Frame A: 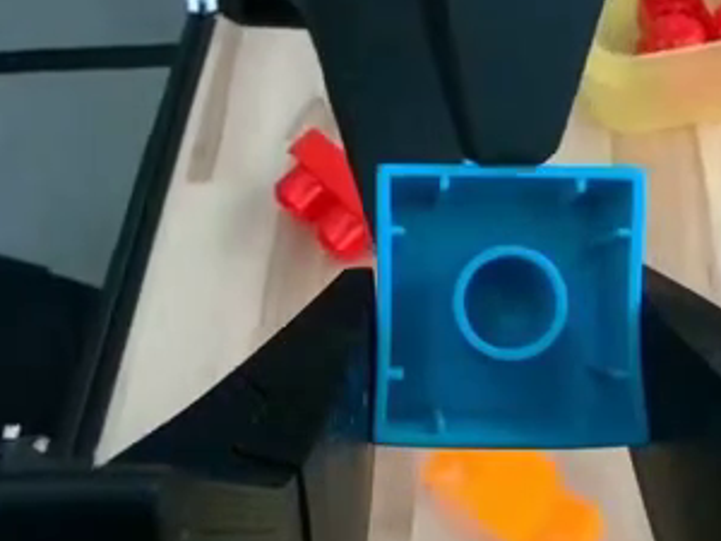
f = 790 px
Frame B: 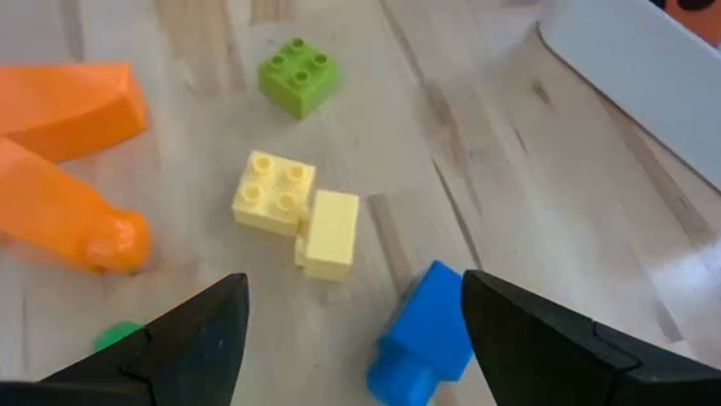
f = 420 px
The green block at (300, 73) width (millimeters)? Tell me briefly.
37 mm or so.
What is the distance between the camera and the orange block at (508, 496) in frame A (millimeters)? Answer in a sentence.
The depth is 263 mm.
